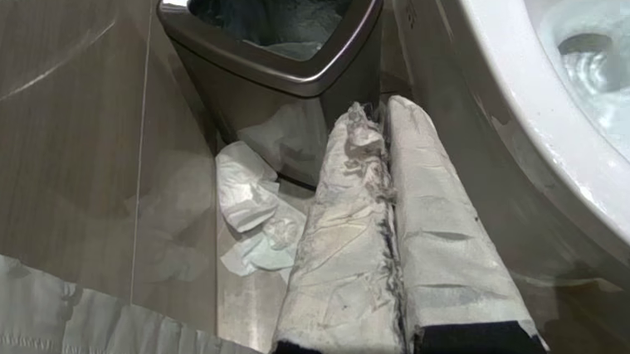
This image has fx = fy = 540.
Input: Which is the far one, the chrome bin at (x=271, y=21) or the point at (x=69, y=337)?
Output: the chrome bin at (x=271, y=21)
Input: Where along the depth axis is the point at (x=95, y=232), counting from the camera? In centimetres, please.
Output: ~47.1 centimetres
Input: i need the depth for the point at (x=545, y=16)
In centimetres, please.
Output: ~58.5 centimetres
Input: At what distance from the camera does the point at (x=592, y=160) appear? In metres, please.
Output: ~0.366 metres
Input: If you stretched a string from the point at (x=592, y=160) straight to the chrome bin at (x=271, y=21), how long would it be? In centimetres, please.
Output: ~50.2 centimetres
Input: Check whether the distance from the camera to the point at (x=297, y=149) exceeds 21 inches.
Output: yes
